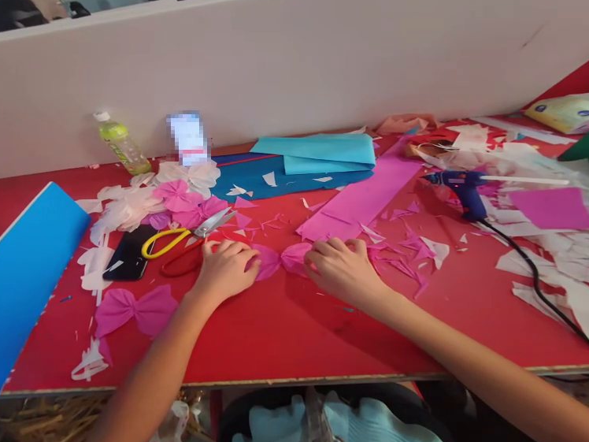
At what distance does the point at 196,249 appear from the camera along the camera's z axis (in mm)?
424

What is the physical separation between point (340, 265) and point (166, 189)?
1.312 ft

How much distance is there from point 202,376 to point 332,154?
1.888ft

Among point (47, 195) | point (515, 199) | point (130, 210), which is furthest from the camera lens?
point (515, 199)

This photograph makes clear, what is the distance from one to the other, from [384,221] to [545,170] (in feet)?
0.967

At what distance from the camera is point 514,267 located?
46.3 centimetres

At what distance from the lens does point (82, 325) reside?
33.3 centimetres

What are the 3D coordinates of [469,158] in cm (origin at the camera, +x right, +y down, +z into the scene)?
(34.4, -17.2, 59.7)

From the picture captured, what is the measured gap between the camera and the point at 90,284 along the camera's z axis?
1.196 ft

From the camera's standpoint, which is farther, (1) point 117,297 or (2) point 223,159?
(2) point 223,159

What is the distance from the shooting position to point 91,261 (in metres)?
0.396

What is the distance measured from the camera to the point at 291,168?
58.1cm

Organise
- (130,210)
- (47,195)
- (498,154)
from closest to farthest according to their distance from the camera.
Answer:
(47,195), (130,210), (498,154)

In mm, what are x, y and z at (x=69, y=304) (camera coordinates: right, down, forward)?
(-371, 188, 351)

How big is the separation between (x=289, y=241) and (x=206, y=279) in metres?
0.173

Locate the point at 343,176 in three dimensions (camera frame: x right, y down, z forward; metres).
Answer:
(0.103, -0.130, 0.580)

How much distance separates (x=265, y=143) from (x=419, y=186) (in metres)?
0.362

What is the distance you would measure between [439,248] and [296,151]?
37.6 cm

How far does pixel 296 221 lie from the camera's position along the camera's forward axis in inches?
19.15

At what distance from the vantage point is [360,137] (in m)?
0.627

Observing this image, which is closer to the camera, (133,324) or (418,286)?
(133,324)

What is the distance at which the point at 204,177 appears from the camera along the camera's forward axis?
53.9 centimetres

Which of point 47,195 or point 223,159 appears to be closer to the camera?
point 47,195
